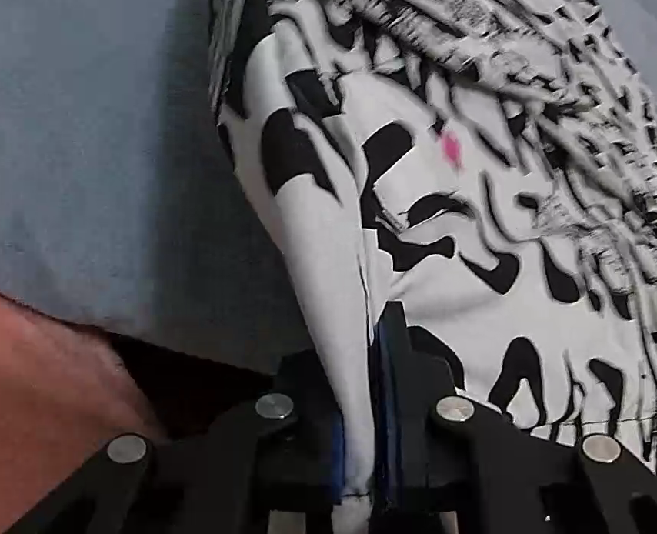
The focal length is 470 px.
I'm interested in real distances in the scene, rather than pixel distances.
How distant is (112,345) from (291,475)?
0.12m

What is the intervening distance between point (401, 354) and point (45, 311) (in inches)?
5.29

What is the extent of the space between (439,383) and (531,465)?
0.03 m

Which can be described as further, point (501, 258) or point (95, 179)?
point (501, 258)

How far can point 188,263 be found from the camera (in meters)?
0.19

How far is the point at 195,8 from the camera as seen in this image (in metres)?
0.23

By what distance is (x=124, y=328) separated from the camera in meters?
0.17

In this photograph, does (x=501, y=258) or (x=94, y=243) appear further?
(x=501, y=258)

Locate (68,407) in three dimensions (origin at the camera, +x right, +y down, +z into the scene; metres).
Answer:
(-0.092, 0.053, 0.146)

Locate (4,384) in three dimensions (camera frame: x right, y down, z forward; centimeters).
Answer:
(-11.4, 4.6, 13.6)

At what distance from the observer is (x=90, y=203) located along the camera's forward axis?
0.18 meters

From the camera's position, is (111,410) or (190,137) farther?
(190,137)

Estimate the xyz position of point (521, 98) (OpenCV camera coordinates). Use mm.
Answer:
(151, -129, 332)

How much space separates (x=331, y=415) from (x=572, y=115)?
1.304 feet

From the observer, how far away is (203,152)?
0.686 ft

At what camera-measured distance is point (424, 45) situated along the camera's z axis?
284mm

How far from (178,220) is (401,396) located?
14.0 cm

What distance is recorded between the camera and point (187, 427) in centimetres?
17.0

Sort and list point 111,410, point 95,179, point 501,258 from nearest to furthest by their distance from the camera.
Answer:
point 111,410, point 95,179, point 501,258

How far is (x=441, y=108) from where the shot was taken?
0.901 ft

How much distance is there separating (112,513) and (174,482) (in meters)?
0.01

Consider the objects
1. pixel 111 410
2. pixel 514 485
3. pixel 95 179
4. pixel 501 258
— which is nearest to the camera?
pixel 514 485

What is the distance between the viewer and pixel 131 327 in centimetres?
17.1
